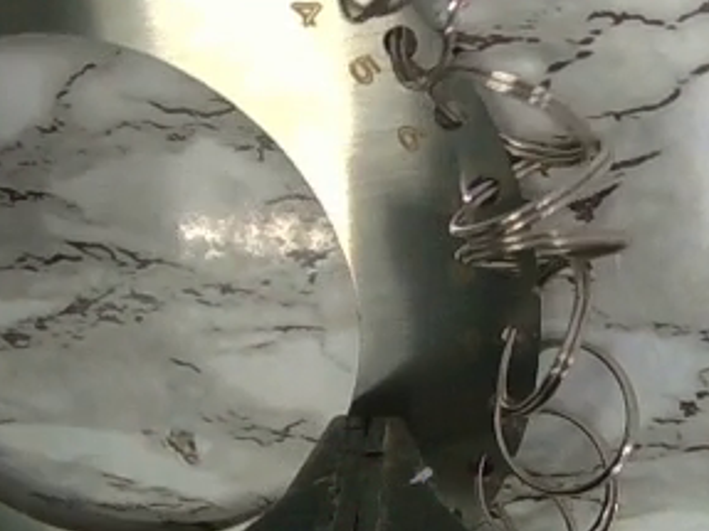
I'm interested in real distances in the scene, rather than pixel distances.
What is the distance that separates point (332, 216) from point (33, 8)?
50 millimetres

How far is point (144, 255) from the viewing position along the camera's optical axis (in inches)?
6.03

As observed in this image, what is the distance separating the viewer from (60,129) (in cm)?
14.8

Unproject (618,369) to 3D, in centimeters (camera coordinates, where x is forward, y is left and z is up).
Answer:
(14.2, -3.9, -1.5)

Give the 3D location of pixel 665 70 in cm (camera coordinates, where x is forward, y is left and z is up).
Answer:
(12.5, -4.0, 2.5)

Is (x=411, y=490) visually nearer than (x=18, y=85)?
Yes

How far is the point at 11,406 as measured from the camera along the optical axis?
6.72 inches

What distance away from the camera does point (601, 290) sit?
0.452ft

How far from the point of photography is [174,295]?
0.15 meters

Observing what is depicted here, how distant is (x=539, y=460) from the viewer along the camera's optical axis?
15.0 centimetres

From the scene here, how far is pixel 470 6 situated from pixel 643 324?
0.05 metres

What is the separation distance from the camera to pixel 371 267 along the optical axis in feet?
0.47

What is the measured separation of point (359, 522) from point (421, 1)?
0.07 m

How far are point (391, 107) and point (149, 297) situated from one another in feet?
0.17

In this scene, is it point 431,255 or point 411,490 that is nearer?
point 411,490

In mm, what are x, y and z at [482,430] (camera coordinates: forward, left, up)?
(148, -20, -26)

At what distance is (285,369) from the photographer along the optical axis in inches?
6.11

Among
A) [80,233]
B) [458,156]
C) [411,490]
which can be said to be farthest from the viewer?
[80,233]

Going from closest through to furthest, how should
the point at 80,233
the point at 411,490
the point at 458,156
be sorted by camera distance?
the point at 411,490
the point at 458,156
the point at 80,233

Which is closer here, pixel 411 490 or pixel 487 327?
pixel 411 490

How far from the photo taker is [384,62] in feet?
0.43

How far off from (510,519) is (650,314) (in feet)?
0.14

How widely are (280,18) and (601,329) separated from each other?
0.206 feet
